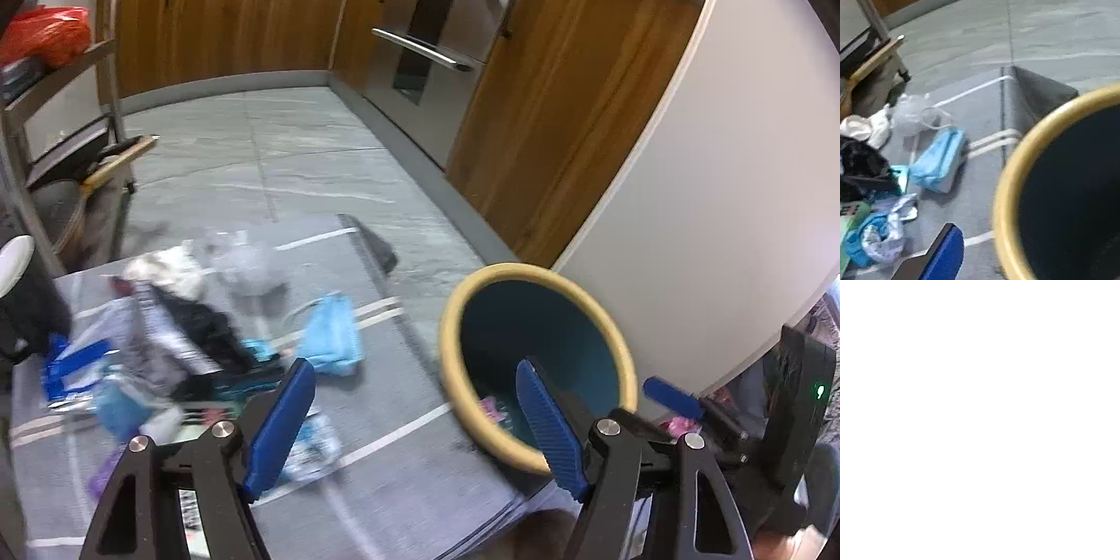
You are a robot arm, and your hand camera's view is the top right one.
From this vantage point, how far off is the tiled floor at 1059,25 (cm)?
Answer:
Approx. 100.5 cm
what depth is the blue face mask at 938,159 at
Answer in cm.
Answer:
Approx. 34.3 cm
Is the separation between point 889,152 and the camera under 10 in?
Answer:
Nope
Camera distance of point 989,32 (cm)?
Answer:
Approx. 116.9 cm
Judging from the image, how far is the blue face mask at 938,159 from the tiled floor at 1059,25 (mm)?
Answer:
Approx. 845 mm
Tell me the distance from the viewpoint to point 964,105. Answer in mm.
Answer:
Approx. 446 mm
